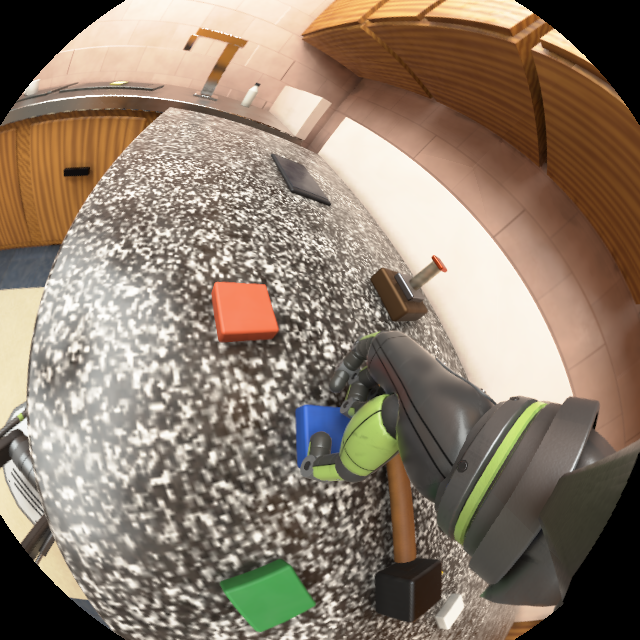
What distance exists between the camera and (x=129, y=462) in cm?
8.5

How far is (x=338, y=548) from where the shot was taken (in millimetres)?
119

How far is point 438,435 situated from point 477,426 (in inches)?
0.54

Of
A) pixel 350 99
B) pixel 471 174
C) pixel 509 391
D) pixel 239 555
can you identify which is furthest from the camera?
pixel 350 99

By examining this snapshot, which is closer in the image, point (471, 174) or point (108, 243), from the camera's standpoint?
point (108, 243)

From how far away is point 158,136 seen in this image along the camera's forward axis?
272 mm

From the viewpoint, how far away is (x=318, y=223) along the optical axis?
0.389 m

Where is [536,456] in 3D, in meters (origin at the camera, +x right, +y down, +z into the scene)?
(0.050, 0.031, 0.027)

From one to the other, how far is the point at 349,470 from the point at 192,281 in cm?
19.6

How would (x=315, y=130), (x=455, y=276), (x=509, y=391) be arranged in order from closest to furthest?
(x=509, y=391) < (x=455, y=276) < (x=315, y=130)

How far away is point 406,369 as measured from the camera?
0.095 meters

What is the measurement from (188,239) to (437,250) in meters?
0.517

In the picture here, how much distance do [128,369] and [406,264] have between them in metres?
0.595

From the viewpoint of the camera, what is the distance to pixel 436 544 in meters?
0.156

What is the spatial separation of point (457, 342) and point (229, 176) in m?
0.579

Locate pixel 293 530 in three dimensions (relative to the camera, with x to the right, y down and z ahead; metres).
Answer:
(-0.020, 0.158, 0.116)

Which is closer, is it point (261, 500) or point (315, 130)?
point (261, 500)

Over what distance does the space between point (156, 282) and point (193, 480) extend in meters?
0.161

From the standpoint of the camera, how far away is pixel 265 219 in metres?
0.302

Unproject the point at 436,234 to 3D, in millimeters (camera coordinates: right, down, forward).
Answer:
(288, -211, 479)

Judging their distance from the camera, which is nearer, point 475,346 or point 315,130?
point 475,346

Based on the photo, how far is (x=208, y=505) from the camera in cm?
10.0

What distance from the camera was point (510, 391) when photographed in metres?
0.345
